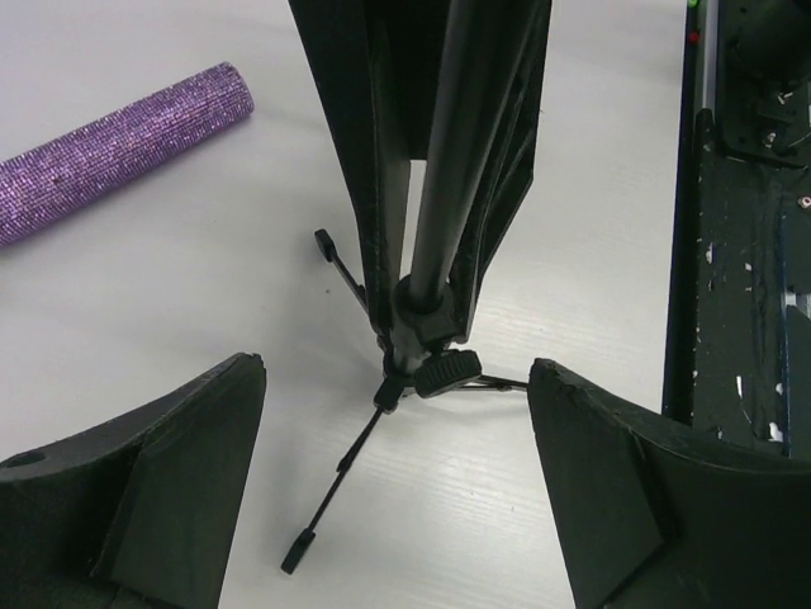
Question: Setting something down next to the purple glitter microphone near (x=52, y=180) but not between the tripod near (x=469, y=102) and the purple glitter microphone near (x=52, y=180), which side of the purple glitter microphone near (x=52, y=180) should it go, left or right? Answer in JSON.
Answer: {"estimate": "left"}

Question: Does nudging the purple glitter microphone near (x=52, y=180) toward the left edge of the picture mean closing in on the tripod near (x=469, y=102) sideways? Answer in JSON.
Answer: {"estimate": "no"}

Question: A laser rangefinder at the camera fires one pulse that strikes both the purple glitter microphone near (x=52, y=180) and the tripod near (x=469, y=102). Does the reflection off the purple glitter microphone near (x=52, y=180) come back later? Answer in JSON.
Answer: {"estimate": "yes"}

